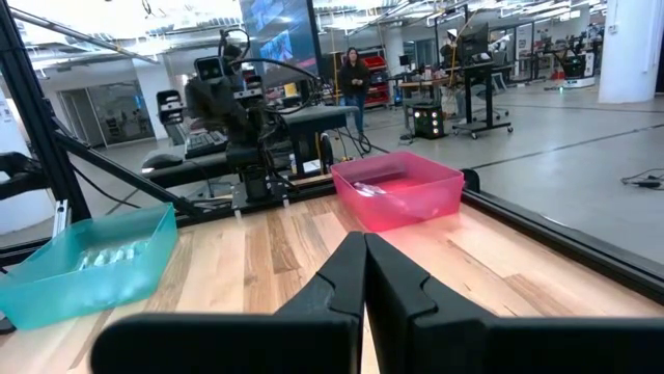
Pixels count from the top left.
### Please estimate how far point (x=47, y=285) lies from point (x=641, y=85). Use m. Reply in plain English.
I get 6.357 meters.

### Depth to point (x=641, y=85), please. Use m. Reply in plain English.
I'd estimate 4.555 meters.

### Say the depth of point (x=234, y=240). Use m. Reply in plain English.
About 0.615 meters.

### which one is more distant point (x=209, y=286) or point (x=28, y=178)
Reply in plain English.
Point (x=28, y=178), it's more distant.

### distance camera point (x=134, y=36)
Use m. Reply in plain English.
It's about 4.301 meters away.

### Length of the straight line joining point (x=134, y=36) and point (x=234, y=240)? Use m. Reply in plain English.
It's about 4.836 meters.

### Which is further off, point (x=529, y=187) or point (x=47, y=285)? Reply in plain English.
That's point (x=529, y=187).

